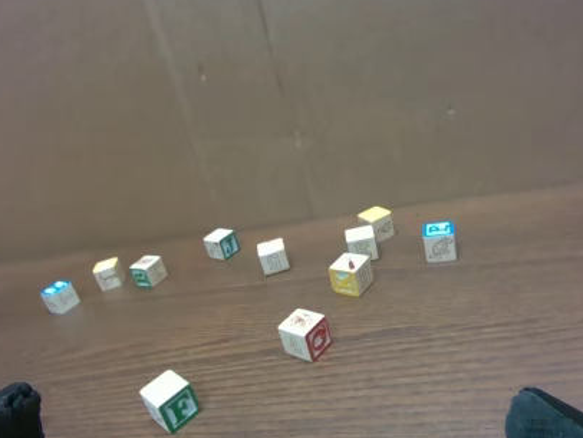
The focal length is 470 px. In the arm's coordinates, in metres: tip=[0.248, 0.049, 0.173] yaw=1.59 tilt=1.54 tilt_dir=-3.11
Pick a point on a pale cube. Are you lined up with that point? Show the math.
Pale cube: at (170, 399)
Spot straight below the gripper: below the picture
Offset right in the picture ≈ -0.133 m
Offset up in the picture ≈ 0.189 m
Picture right, in the arm's axes = (cos(yaw), sin(yaw)) = (cos(1.59), sin(1.59)) = (-0.019, 1.000)
Picture up, in the arm's axes = (-sin(yaw), cos(yaw)) = (-1.000, -0.019)
Move = offset right · picture right + offset up · picture up = -0.133 · (-0.019, 1.000) + 0.189 · (-1.000, -0.019) = (-0.186, -0.137) m
New position = tip + move = (0.248, 0.049) + (-0.186, -0.137) = (0.062, -0.088) m
Length of the move = √((-0.186)² + (-0.137)²) = 0.231 m
Lined up (within 0.02 m)? 0.231 ≥ 0.02, so no
